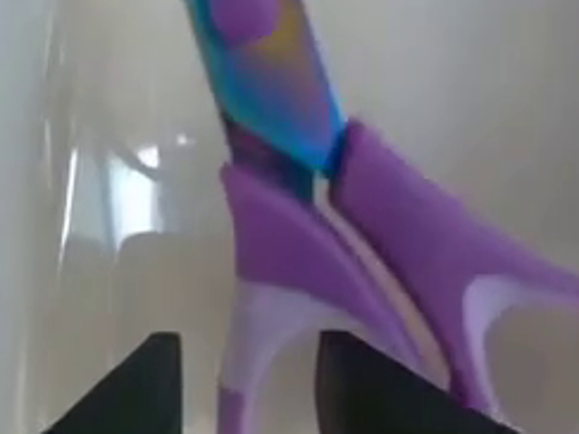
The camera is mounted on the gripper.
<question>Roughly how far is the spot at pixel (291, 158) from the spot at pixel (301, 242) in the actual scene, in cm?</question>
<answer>1.2 cm</answer>
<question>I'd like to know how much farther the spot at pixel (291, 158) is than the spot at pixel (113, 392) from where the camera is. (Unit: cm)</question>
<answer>3.1 cm</answer>
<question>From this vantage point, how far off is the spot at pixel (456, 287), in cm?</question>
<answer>11.9 cm</answer>
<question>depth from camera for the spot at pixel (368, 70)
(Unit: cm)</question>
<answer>14.1 cm</answer>
